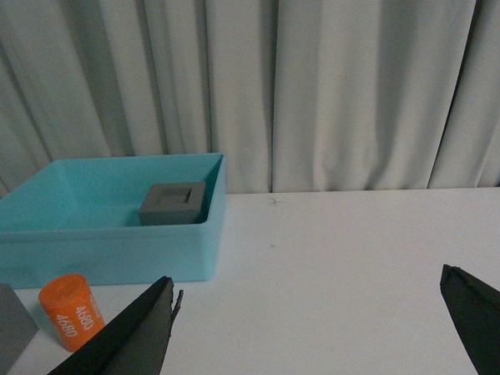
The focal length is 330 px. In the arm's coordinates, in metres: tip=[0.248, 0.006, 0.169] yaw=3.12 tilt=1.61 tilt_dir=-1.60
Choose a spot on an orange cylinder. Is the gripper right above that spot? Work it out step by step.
Orange cylinder: pixel (65, 298)
Going straight down, the gripper lands: below the image
Error right in the image ≈ -0.227 m
Error up in the image ≈ 0.185 m
Image right, in the arm's axes = (cos(yaw), sin(yaw)) = (cos(3.12), sin(3.12)) = (-1.000, 0.022)
Image up, in the arm's axes = (-sin(yaw), cos(yaw)) = (-0.022, -1.000)
Move = error right × image right + error up × image up = -0.227 × (-1.000, 0.022) + 0.185 × (-0.022, -1.000) = (0.223, -0.190) m
Target = tip + move = (0.248, 0.006) + (0.223, -0.190) = (0.471, -0.184) m
Length of the move = √(0.223² + (-0.190)²) = 0.293 m
Lined up (within 0.02 m)? 0.293 ≥ 0.02, so no
